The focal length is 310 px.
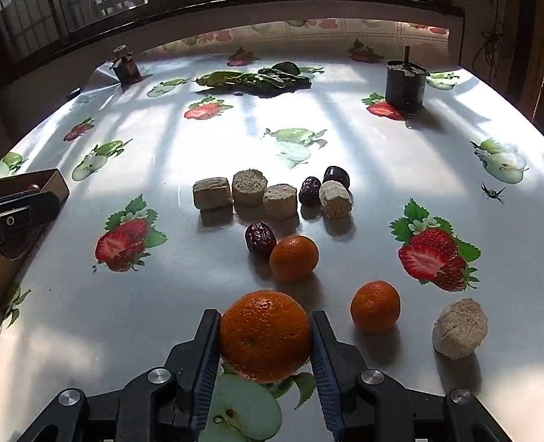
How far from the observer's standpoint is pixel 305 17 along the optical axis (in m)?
1.05

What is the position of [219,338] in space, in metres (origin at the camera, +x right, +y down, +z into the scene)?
(-0.019, 0.042, 0.102)

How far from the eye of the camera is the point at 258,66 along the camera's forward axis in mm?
565

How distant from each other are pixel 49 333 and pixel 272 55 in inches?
25.17

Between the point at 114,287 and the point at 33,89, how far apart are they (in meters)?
1.91

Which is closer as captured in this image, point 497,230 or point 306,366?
point 306,366

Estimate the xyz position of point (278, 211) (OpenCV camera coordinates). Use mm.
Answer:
(5, -8, 246)

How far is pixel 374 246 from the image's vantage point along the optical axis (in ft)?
0.73

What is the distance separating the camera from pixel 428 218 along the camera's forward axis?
0.779 ft

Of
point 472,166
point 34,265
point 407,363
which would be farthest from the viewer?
point 472,166

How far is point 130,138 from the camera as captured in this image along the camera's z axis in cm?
39.9

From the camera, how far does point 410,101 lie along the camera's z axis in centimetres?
37.1

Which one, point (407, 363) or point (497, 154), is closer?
point (407, 363)

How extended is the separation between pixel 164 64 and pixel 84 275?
2.053ft

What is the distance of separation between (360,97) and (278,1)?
3.081 feet

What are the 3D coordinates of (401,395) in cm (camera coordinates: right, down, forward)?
(3.3, 4.4, 6.3)

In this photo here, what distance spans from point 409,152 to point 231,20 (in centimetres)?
114.6

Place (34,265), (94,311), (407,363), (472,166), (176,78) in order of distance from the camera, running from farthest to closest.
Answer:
(176,78) → (472,166) → (34,265) → (94,311) → (407,363)

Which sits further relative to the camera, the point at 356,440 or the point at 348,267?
the point at 348,267

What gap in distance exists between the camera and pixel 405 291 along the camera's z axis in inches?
7.59

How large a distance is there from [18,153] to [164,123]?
33.9 centimetres

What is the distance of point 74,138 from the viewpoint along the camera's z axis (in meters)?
0.45

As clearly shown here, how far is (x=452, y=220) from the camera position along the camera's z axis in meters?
0.23
